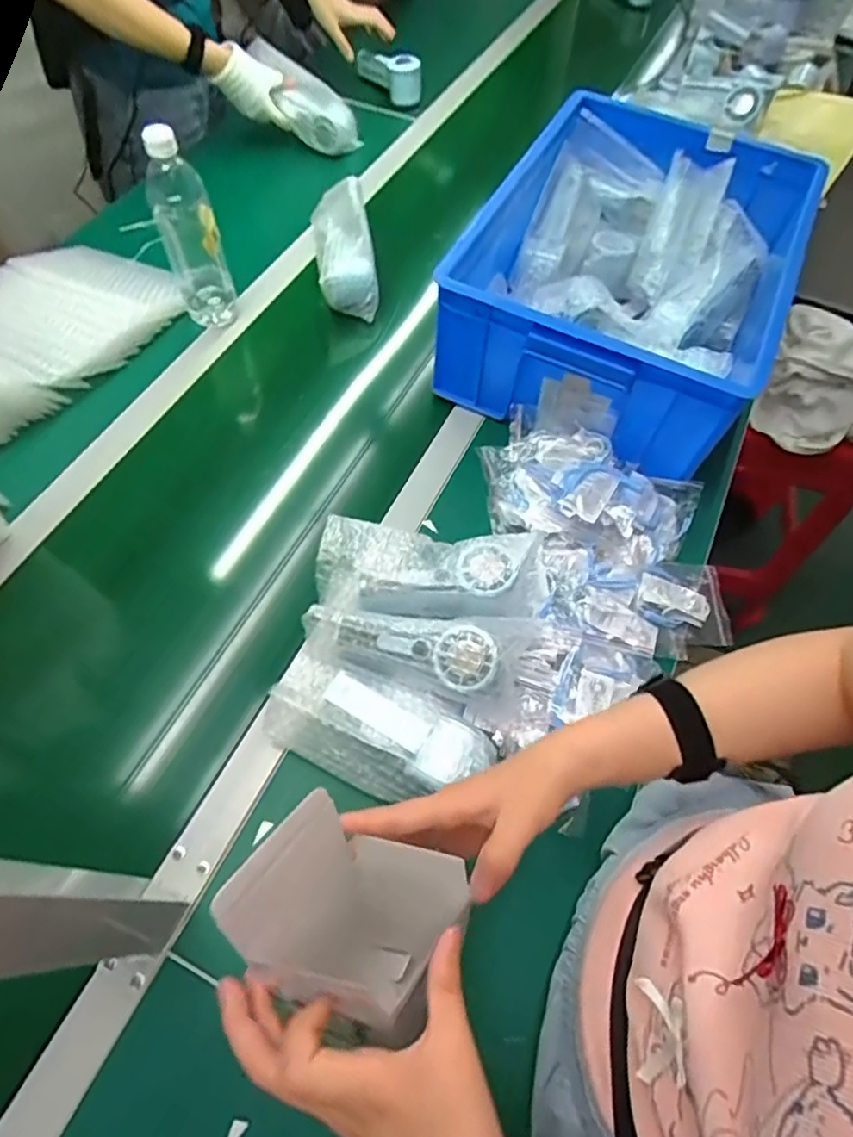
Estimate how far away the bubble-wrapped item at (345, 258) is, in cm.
84.0
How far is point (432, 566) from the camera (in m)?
0.557
